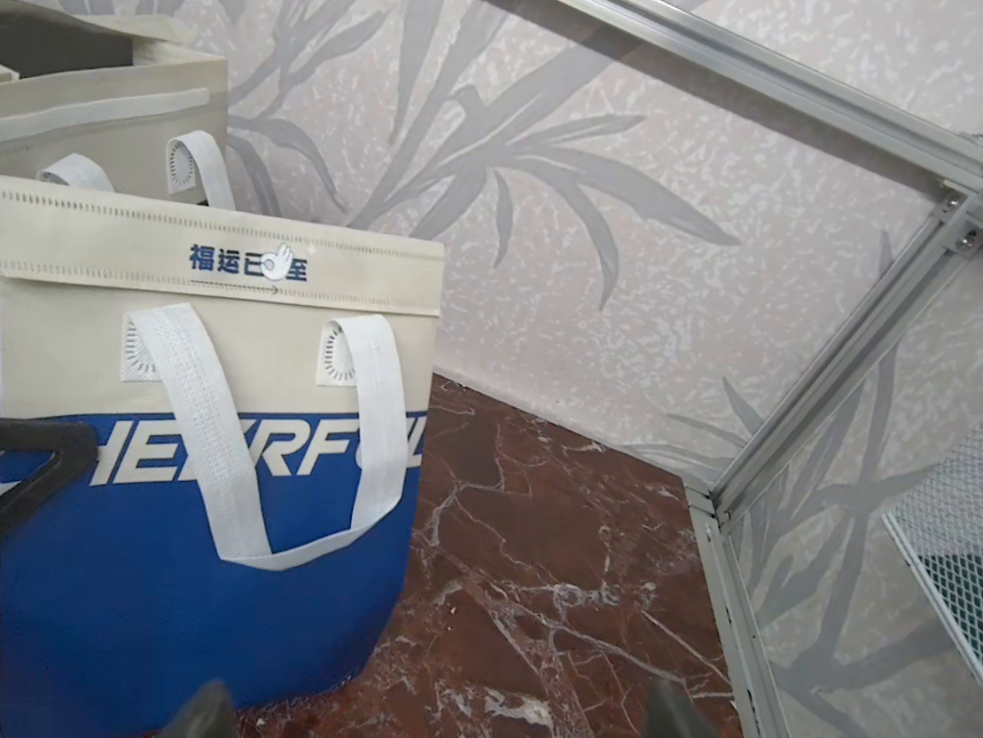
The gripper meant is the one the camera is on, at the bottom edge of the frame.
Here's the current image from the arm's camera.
How far does the hand have to reach forward to get level with the white strap at column 172, row 330? [cm] Format: JSON
=> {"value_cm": 16.1}
Should you shift left or right to be lined up with the white strap at column 172, row 330? Format: JSON
=> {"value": "left"}
